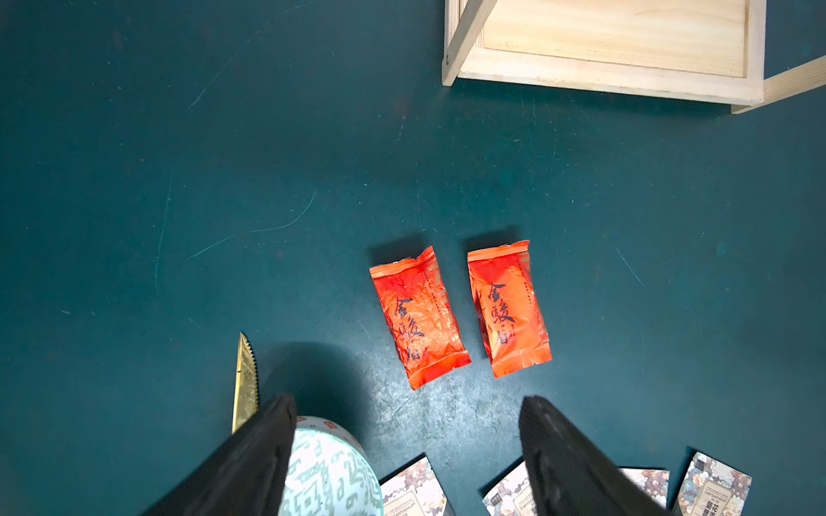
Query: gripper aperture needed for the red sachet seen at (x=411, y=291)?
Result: Somewhere near 49 millimetres.
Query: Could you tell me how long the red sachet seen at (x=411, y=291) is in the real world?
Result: My estimate is 93 millimetres.
